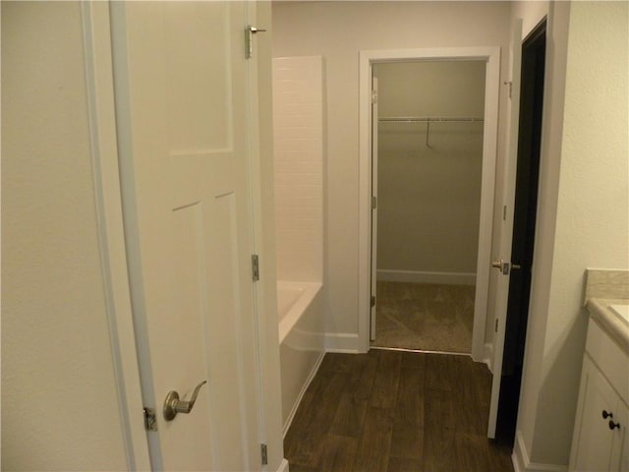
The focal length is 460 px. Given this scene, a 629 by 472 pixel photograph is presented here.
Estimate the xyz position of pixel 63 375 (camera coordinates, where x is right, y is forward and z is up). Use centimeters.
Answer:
(-41, 75, -23)

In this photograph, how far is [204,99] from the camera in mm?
1188

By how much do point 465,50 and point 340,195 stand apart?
1.22m

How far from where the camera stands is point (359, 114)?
10.2 feet

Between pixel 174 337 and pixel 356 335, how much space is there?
248 cm

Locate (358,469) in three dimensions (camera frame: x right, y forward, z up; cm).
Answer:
(21, 217, -110)

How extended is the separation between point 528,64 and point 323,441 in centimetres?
234

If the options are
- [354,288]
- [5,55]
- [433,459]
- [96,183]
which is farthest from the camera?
[354,288]

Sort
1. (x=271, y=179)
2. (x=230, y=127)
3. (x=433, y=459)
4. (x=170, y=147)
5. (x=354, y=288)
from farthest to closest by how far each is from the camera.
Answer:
(x=354, y=288) → (x=433, y=459) → (x=271, y=179) → (x=230, y=127) → (x=170, y=147)

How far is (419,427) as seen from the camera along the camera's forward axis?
2488 mm

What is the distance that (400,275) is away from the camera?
505 centimetres

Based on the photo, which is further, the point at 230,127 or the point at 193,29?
the point at 230,127

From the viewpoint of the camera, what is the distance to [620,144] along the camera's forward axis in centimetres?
165

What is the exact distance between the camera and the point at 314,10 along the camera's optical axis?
10.0 ft

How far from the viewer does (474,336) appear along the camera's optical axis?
325cm

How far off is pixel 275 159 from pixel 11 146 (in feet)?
8.56

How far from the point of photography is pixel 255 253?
62.4 inches

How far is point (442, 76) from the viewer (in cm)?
453

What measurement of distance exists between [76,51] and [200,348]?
2.46 feet

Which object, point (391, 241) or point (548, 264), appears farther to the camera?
point (391, 241)

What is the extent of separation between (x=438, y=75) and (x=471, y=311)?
230cm

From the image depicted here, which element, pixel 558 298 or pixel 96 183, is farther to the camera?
pixel 558 298

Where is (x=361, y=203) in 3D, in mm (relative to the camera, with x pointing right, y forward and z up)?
(323, 3193, 228)
